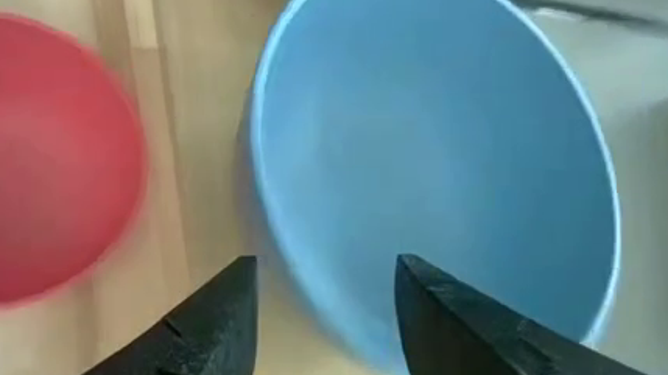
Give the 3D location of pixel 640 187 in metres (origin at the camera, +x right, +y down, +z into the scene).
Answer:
(1.225, 0.001, 2.127)

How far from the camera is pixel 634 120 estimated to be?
87.70 inches

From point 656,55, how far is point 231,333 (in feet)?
9.47

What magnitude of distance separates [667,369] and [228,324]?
7.521 ft

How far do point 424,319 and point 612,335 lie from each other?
2.03m

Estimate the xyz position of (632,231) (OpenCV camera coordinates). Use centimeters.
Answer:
(113.8, 16.8, 202.3)

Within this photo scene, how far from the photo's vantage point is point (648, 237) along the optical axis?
206.3 centimetres

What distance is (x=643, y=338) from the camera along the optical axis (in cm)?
189.4

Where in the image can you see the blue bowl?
(433, 153)

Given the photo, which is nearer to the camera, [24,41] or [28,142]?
[24,41]

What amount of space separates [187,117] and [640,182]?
232.5cm

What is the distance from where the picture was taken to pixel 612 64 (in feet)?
7.43

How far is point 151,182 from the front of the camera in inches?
12.90

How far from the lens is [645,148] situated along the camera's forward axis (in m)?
2.21

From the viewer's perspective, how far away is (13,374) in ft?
0.85

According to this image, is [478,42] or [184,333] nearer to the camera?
[184,333]

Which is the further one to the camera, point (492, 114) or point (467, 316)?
point (492, 114)

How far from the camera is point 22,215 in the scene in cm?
28.0
